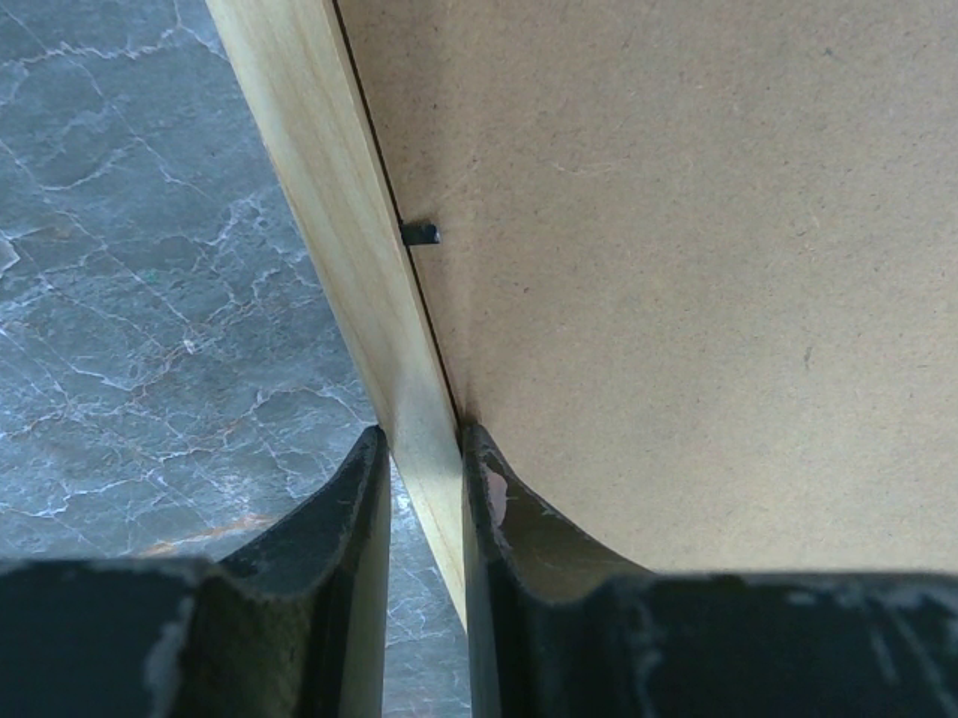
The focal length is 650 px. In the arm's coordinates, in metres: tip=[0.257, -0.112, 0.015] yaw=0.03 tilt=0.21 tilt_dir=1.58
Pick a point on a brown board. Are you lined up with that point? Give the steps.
Brown board: at (735, 186)
Spot straight below the gripper: (427, 422)
Gap right in the picture ~ 0.056 m
Gap up in the picture ~ 0.060 m
Picture right, in the arm's axes = (cos(yaw), sin(yaw)) = (cos(0.03), sin(0.03)) = (1.000, 0.030)
Picture up, in the arm's axes = (-sin(yaw), cos(yaw)) = (-0.030, 1.000)
Move = gap right * picture right + gap up * picture up = 0.056 * (1.000, 0.030) + 0.060 * (-0.030, 1.000) = (0.054, 0.062) m
Target = tip + move = (0.257, -0.112) + (0.054, 0.062) = (0.311, -0.050) m
Distance to move = sqrt(0.054**2 + 0.062**2) = 0.082 m
Lined up (within 0.02 m)? 0.082 >= 0.02, so no
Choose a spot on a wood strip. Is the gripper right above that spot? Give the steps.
Wood strip: at (282, 33)
Spot straight below the gripper: (427, 422)
Gap right in the picture ~ -0.019 m
Gap up in the picture ~ 0.087 m
Picture right, in the arm's axes = (cos(yaw), sin(yaw)) = (cos(0.03), sin(0.03)) = (1.000, 0.030)
Picture up, in the arm's axes = (-sin(yaw), cos(yaw)) = (-0.030, 1.000)
Move = gap right * picture right + gap up * picture up = -0.019 * (1.000, 0.030) + 0.087 * (-0.030, 1.000) = (-0.022, 0.086) m
Target = tip + move = (0.257, -0.112) + (-0.022, 0.086) = (0.235, -0.026) m
Distance to move = sqrt((-0.022)**2 + 0.086**2) = 0.089 m
Lined up (within 0.02 m)? 0.089 >= 0.02, so no
